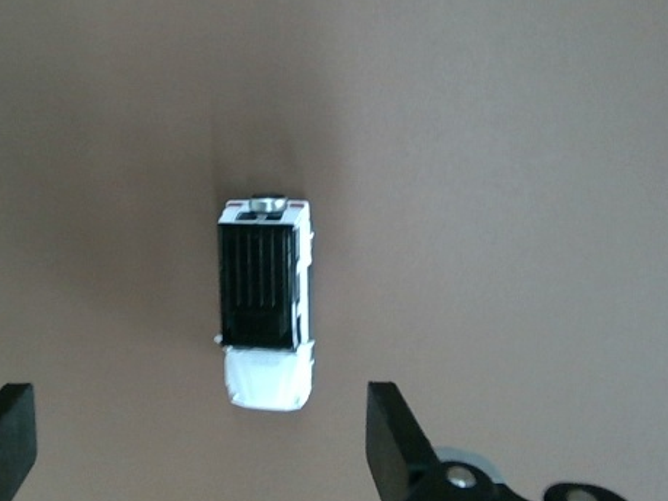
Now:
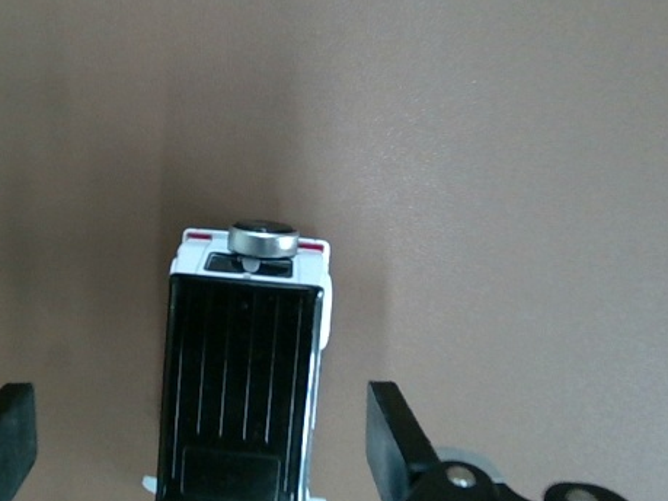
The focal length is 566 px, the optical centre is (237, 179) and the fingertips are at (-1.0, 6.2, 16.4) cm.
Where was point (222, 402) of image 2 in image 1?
[249, 289]
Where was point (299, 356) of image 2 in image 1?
[286, 261]
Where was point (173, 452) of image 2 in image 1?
[227, 315]
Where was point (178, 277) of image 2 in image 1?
[221, 225]
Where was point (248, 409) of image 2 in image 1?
[262, 291]
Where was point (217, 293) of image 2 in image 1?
[241, 231]
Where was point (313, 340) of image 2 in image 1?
[295, 253]
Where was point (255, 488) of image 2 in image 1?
[269, 329]
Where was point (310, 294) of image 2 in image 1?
[289, 228]
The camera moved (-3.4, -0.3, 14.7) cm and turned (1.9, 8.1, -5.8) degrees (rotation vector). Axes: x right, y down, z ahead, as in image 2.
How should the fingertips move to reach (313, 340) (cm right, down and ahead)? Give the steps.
In image 1: (295, 253)
Lens distortion: small
Corrected for the turn = (295, 253) rotated by (-1.9, -8.1, 5.8) degrees = (206, 273)
Shift in x = 206 - 313 = -107 px
Pixels from centre = 206 - 237 = -31 px
Depth = (focal length * move right - pixels from centre * move ahead) / shift = (566 * (-3.4) - (-31) * 14.7) / (-107) = (-1924.4 - (-455.7)) / (-107) = -1468.7 / (-107) = 13.7 cm
Right of the camera = (x - centre x) * depth / focal length = (313 - 237) * 13.7 / 566 = 1.8 cm
Down from the camera = (y - centre y) * depth / focal length = (340 - 179) * 13.7 / 566 = 3.9 cm
From the fingertips = (right, down, depth) - fingertips = (1.8, 3.9, 13.7) - (-1.0, 6.2, 16.4) = (2.8, -2.3, -2.7) cm
Between the fingers? no
